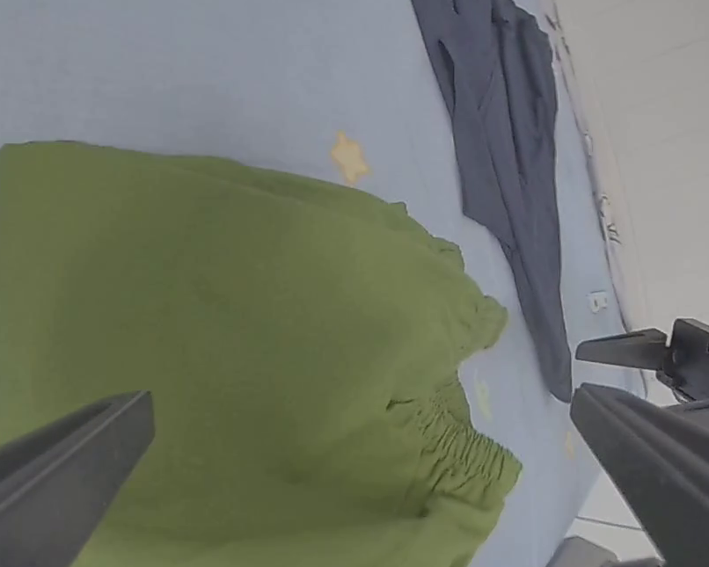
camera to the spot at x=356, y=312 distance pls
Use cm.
18.9
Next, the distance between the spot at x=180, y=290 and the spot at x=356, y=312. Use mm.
70
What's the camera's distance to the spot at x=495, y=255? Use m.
0.438
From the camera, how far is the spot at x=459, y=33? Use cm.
43.4
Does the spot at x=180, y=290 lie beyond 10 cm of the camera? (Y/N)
Y
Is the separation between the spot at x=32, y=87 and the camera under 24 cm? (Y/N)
Y
